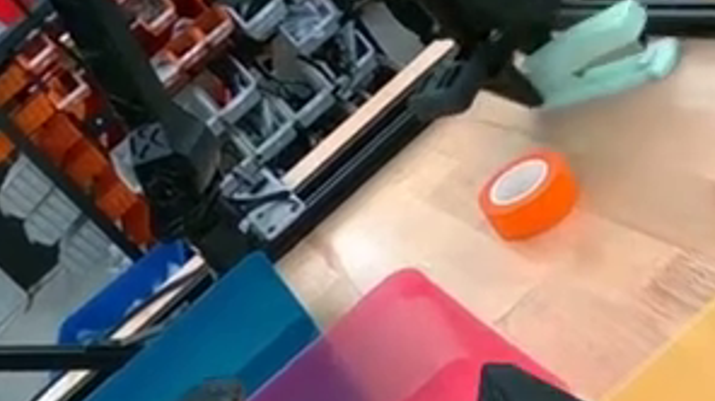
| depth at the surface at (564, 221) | 20.4 in. |
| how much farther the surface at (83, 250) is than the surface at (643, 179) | 101.2 in. |
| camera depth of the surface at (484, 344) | 16.7 in. |
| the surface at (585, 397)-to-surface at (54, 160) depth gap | 91.7 in. |
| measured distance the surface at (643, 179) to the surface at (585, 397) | 6.5 in. |
